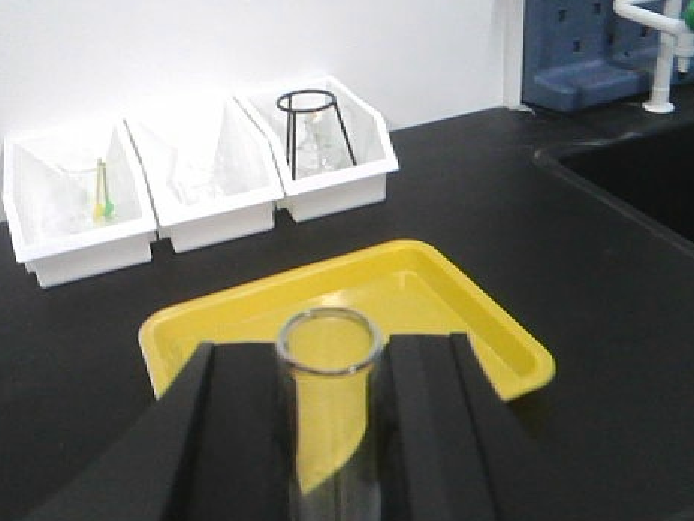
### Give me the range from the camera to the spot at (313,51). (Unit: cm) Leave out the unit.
107.0

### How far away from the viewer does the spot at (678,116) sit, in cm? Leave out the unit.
115.5

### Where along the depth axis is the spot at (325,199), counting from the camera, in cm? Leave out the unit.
94.8

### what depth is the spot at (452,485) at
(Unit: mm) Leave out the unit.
87

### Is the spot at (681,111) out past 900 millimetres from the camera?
Yep.

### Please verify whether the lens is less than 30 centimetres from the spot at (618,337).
Nope.

